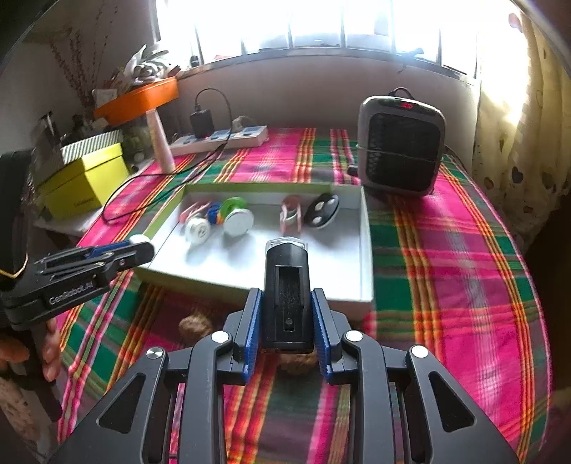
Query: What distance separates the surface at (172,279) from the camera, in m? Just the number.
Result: 0.180
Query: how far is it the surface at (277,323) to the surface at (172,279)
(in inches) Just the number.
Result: 4.9
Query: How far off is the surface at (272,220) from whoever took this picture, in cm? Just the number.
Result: 26.2
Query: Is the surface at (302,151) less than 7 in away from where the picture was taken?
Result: No
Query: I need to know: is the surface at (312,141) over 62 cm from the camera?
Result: No
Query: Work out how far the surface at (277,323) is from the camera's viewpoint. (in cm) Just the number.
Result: 10.2
